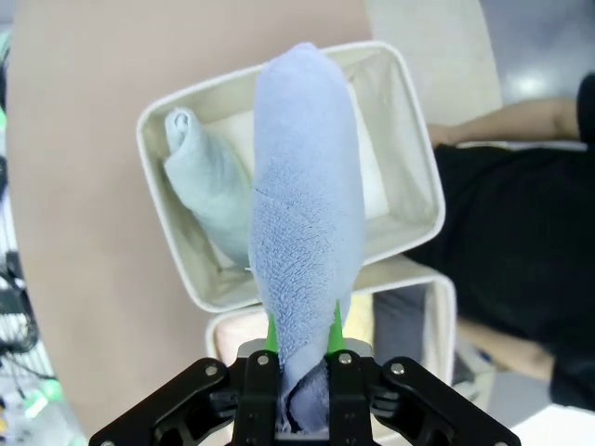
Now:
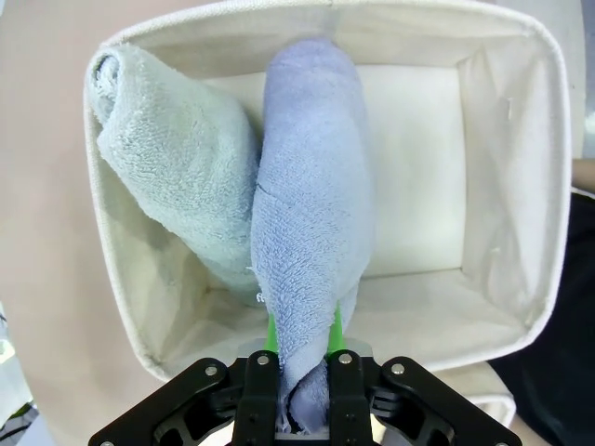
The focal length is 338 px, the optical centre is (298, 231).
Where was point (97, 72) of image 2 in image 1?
[176, 121]
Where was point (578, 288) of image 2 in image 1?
[486, 205]
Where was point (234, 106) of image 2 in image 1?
[222, 138]
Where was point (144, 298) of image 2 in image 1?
[189, 262]
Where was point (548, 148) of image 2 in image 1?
[409, 113]
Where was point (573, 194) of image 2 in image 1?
[469, 144]
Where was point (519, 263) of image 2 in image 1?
[417, 189]
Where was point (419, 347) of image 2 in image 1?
[366, 253]
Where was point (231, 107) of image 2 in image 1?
[222, 136]
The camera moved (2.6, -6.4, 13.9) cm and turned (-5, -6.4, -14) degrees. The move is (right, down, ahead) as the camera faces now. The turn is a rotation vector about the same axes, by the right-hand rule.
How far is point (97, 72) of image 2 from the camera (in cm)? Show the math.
Same point in image 1: (176, 121)
Lens distortion: too large to triangulate
Estimated depth ≈ 9.1 cm
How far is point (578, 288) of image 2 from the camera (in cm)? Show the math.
Same point in image 1: (486, 205)
Lens distortion: too large to triangulate
Estimated depth ≈ 27.6 cm
